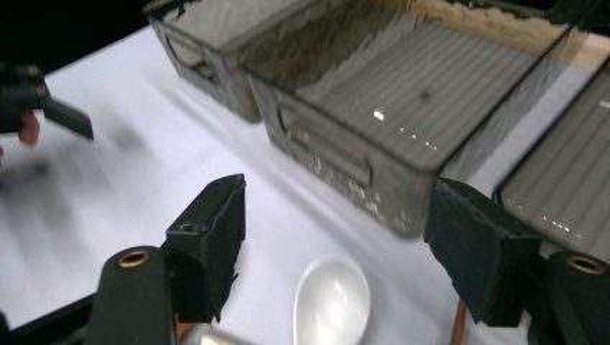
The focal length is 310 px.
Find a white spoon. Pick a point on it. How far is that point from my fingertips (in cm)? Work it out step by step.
Where the fingertips would meet: at (329, 190), depth ≈ 11.2 cm
White spoon: at (333, 292), depth ≈ 17.6 cm
Ahead = object depth - fingertip depth = 17.6 - 11.2 = 6.4 cm
Right of the fingertips ≈ 0.7 cm
Down from the fingertips ≈ 6.1 cm
Distance = √(ahead² + right² + down²) = √(6.4² + 0.7² + 6.1²) = 8.9 cm
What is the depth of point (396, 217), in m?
0.193
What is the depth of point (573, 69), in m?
0.274
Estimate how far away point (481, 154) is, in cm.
19.9
